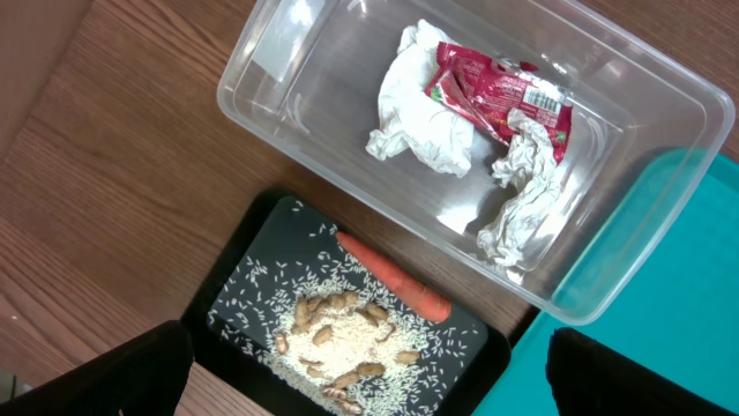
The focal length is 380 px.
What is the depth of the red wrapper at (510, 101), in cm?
32.5
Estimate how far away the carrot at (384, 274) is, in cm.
35.1
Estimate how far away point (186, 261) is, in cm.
38.4
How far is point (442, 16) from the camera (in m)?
0.347
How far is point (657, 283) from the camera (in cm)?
35.5
